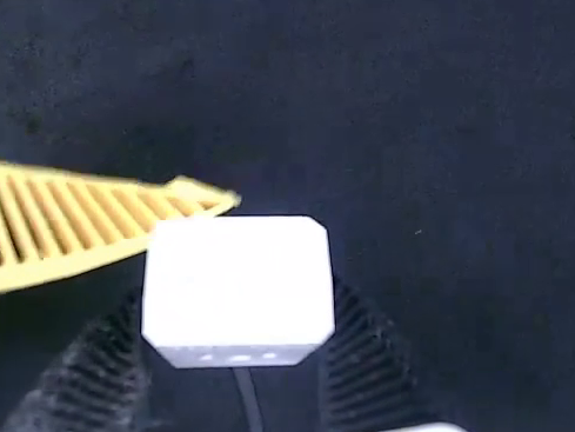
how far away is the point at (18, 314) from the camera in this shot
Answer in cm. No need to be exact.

20

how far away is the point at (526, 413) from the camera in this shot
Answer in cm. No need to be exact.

25

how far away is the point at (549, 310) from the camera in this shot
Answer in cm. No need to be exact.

25

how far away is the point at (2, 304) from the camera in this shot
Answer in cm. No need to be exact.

20

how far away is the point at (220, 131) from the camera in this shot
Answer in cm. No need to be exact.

22

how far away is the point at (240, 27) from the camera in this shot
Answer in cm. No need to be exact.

22

